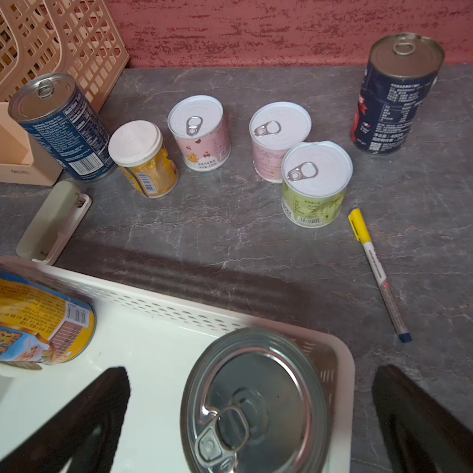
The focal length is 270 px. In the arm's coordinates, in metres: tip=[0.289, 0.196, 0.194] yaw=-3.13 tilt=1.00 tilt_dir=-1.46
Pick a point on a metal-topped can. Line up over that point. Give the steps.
Metal-topped can: pixel (257, 403)
Where the gripper would land: (266, 389)
Error right in the picture ~ -0.005 m
Error up in the picture ~ -0.006 m
Picture right, in the arm's axes = (cos(yaw), sin(yaw)) = (cos(-3.13), sin(-3.13)) = (-1.000, -0.012)
Picture up, in the arm's axes = (-sin(yaw), cos(yaw)) = (0.012, -1.000)
Move = error right * picture right + error up * picture up = -0.005 * (-1.000, -0.012) + (-0.006) * (0.012, -1.000) = (0.005, 0.006) m
New position = tip + move = (0.289, 0.196) + (0.005, 0.006) = (0.294, 0.202) m
Length of the move = sqrt(0.005**2 + 0.006**2) = 0.008 m
Lined up before the move (within 0.02 m)? 0.008 < 0.02, so yes
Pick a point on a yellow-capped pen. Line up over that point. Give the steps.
Yellow-capped pen: pixel (378, 272)
Where the gripper would land: (266, 389)
Error right in the picture ~ 0.114 m
Error up in the picture ~ 0.105 m
Picture right, in the arm's axes = (cos(yaw), sin(yaw)) = (cos(-3.13), sin(-3.13)) = (-1.000, -0.012)
Picture up, in the arm's axes = (-sin(yaw), cos(yaw)) = (0.012, -1.000)
Move = error right * picture right + error up * picture up = 0.114 * (-1.000, -0.012) + 0.105 * (0.012, -1.000) = (-0.113, -0.106) m
New position = tip + move = (0.289, 0.196) + (-0.113, -0.106) = (0.176, 0.090) m
Length of the move = sqrt((-0.113)**2 + (-0.106)**2) = 0.155 m
Lined up before the move (within 0.02 m)? 0.155 >= 0.02, so no
